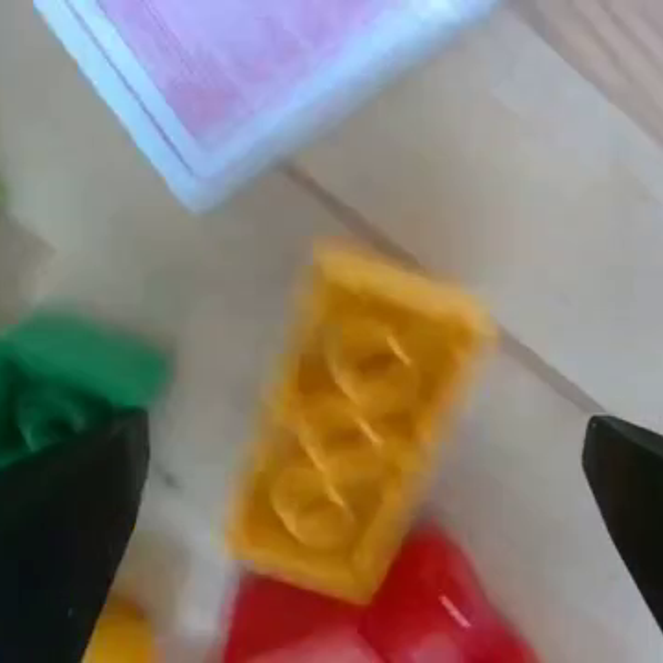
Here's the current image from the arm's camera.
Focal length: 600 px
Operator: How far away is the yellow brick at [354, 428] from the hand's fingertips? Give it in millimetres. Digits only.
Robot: 3
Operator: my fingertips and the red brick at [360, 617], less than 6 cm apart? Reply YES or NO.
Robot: YES
